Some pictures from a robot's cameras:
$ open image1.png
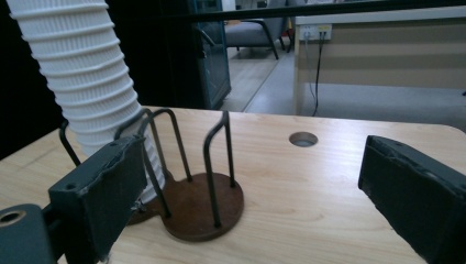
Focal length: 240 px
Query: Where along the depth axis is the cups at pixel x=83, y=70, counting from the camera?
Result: around 22 cm
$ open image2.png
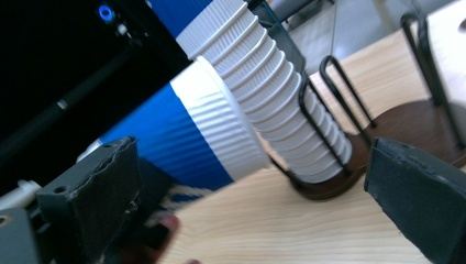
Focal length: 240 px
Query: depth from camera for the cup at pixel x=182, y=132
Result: around 12 cm
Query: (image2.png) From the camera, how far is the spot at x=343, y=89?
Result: around 42 cm
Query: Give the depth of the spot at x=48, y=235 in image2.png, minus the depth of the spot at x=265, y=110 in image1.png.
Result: -191 cm
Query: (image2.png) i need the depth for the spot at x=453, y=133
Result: around 21 cm
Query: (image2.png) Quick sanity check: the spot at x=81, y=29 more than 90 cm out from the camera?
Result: yes
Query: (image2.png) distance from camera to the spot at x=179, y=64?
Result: around 139 cm
